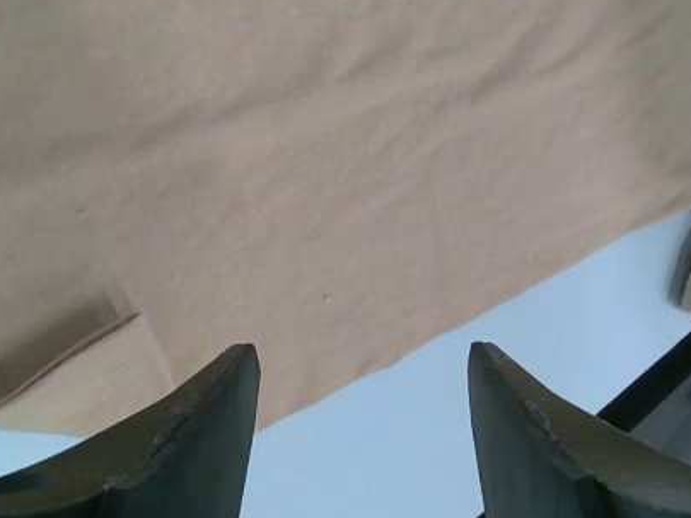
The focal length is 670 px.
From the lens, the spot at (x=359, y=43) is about 25.0 cm away.
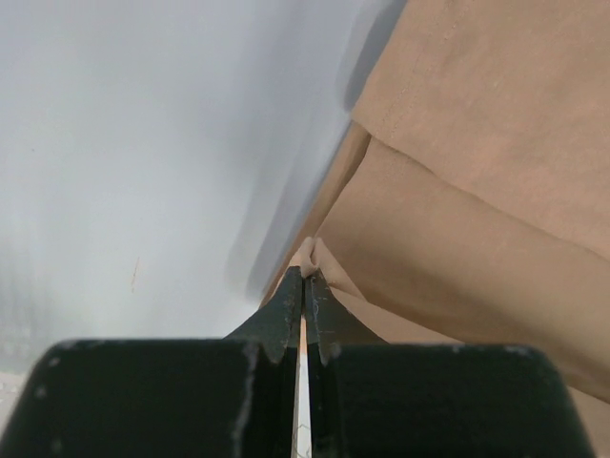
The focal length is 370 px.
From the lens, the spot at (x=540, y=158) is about 17.8 cm away.
